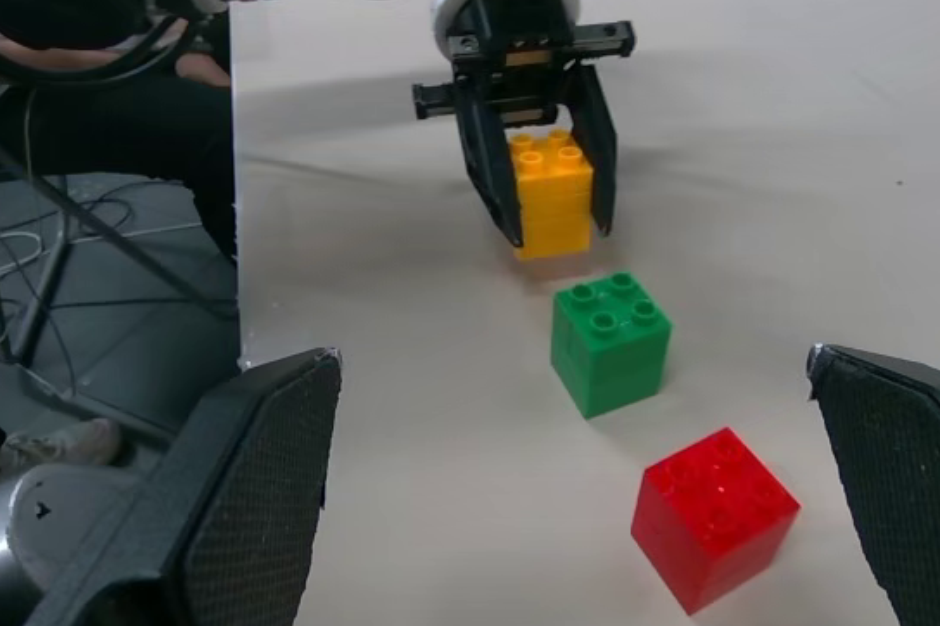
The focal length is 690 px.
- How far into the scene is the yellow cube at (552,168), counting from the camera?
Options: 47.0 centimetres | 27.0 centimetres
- 27.0 centimetres
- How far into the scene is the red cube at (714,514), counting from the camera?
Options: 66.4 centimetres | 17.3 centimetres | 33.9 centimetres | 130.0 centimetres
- 17.3 centimetres
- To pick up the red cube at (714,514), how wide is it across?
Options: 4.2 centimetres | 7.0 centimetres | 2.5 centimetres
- 4.2 centimetres
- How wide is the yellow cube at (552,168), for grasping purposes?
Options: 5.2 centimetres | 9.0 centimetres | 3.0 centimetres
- 3.0 centimetres
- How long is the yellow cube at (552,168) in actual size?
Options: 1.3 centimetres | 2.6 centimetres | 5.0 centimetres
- 5.0 centimetres
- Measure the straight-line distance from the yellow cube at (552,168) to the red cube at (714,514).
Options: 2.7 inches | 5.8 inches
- 5.8 inches
